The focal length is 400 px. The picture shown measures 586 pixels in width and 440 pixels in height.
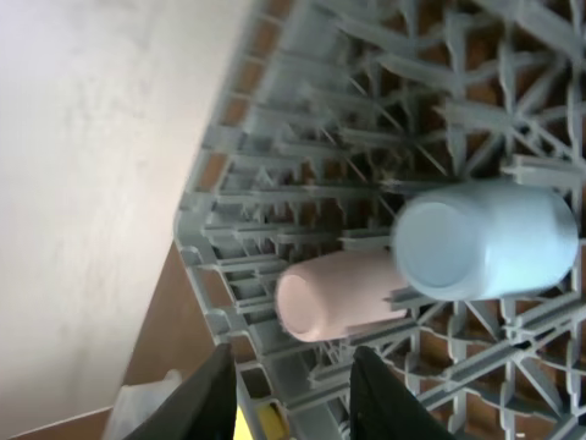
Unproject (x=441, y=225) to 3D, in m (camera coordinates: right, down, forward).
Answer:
(0.074, 0.003, 0.200)

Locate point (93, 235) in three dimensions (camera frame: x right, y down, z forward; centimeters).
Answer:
(-34.6, 2.7, 67.8)

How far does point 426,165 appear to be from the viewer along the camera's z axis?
0.32 m

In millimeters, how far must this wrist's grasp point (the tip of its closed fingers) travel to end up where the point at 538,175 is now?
167

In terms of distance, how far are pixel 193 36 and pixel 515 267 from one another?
47.5 cm

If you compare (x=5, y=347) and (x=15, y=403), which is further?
(x=15, y=403)

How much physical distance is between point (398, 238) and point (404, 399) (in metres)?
0.16

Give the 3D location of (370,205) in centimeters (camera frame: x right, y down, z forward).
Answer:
(7.1, -1.3, 36.3)

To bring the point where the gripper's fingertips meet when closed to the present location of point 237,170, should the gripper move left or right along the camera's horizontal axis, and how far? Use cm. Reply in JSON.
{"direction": "left", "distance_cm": 6.5}

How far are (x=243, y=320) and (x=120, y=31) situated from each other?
37.2cm

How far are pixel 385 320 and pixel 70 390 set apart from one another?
1.05 metres

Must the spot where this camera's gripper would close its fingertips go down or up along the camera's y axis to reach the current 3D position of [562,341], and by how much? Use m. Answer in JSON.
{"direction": "down", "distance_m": 0.041}

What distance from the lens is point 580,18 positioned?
0.23 meters

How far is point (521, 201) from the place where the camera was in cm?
20.4

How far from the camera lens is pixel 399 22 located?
333 millimetres

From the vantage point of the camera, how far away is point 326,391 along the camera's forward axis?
0.38 meters

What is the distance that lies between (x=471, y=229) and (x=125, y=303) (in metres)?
0.84

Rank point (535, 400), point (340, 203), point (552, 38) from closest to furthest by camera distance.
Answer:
point (552, 38) → point (535, 400) → point (340, 203)

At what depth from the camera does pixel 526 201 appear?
0.677 feet

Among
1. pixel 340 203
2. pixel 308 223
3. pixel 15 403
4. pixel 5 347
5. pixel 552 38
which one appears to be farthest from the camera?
pixel 15 403

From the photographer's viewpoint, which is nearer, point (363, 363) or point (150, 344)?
point (363, 363)

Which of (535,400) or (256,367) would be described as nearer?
(535,400)

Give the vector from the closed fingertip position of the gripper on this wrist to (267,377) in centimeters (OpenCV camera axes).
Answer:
(-2.4, 12.5, 30.7)

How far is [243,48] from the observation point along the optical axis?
0.37m

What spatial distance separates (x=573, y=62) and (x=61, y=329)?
943mm

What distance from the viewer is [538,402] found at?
257 mm

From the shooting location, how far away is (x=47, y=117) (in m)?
0.50
